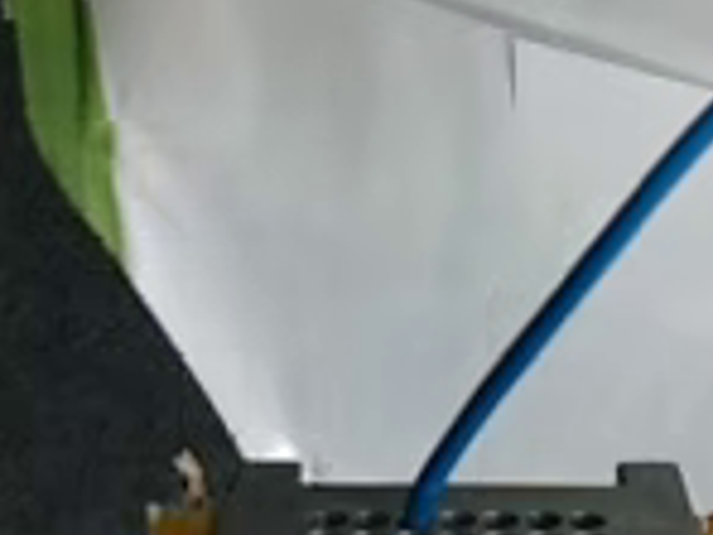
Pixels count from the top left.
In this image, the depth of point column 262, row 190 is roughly 61.4 centimeters.
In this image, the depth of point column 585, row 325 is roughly 55.7 centimeters.
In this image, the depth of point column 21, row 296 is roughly 63.9 centimeters.
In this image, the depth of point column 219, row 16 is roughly 58.4 centimeters.
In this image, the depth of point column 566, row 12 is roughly 50.7 centimeters.
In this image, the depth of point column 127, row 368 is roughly 66.8 centimeters.
